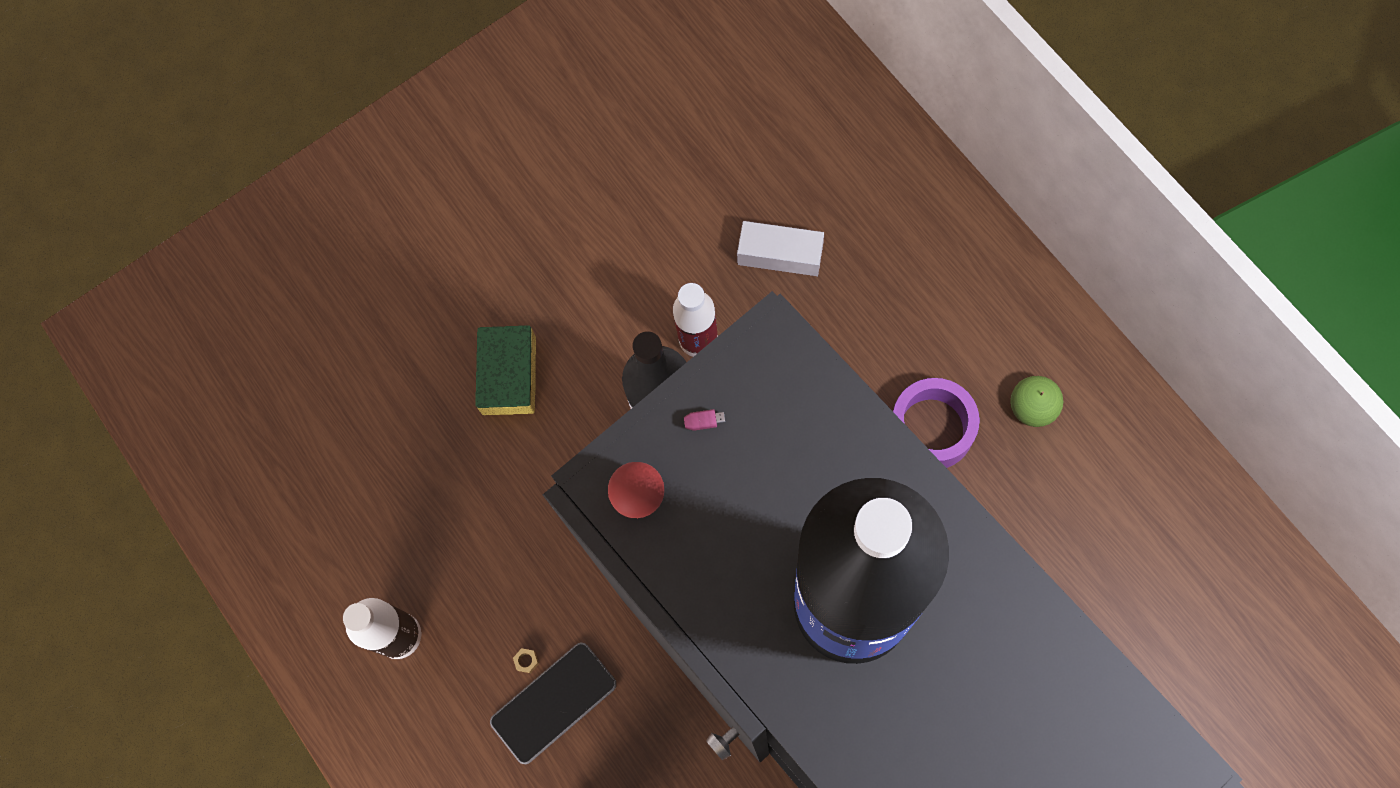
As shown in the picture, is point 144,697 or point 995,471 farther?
point 144,697

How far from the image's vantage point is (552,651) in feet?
5.378

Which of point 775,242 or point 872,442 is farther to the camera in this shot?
point 775,242

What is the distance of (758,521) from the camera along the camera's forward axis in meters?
1.059

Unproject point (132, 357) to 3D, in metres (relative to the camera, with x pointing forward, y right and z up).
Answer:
(1.772, -0.726, 0.047)

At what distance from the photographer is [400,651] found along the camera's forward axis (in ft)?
5.270

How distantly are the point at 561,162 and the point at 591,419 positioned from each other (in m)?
0.354

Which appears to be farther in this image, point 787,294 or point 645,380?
point 787,294

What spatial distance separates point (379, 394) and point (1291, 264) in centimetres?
139.0

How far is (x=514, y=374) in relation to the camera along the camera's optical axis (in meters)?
1.697

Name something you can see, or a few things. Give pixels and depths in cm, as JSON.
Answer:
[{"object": "box", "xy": [780, 248], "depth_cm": 172.5}]

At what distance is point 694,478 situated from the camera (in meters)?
1.071

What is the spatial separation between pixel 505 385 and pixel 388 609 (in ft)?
1.029

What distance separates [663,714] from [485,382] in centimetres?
45.3

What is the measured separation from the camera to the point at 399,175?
1.825m

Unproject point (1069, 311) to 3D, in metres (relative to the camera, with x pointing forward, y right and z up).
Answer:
(1.724, 0.460, 0.103)

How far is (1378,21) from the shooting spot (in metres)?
2.754

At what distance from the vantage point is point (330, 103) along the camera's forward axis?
2.824m
